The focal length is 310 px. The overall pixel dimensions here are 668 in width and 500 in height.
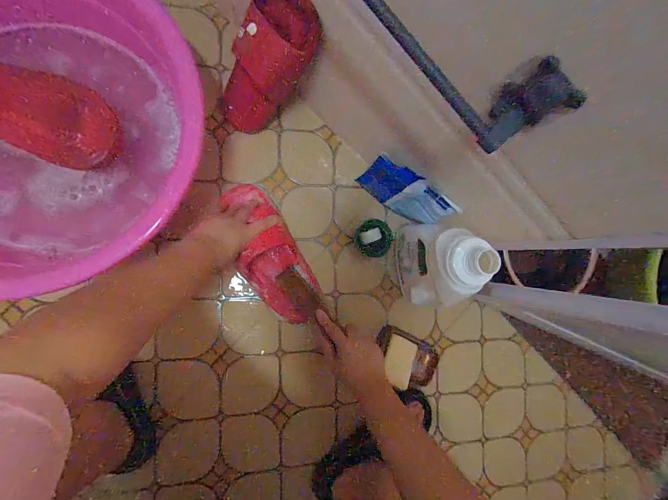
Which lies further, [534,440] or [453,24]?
[534,440]

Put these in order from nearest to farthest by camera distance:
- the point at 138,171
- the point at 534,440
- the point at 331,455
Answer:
the point at 138,171 < the point at 331,455 < the point at 534,440

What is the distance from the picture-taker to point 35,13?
1.567 feet

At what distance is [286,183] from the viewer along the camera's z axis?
57.9 cm

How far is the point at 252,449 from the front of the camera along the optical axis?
0.549m

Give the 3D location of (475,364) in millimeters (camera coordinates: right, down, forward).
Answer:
(296, 239, 640)

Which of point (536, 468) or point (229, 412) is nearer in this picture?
point (229, 412)

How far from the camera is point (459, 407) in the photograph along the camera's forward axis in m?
0.657

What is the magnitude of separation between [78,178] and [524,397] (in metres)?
0.913

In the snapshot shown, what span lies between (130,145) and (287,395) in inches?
19.78

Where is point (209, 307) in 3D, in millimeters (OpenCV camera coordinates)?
(-218, 101, 539)

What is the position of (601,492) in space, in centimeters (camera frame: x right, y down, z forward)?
(57.2, 52.0, 65.6)

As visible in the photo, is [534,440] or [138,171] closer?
[138,171]

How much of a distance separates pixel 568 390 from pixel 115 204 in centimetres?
93.3

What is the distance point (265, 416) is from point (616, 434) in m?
0.703

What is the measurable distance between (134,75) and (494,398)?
91.2 centimetres

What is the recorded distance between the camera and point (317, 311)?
0.576 metres

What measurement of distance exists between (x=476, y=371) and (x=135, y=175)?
2.415ft

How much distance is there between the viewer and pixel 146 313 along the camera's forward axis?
0.497m

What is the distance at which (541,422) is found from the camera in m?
0.645

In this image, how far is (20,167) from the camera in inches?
17.63

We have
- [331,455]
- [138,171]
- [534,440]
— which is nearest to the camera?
[138,171]

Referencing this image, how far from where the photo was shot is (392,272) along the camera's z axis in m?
0.589
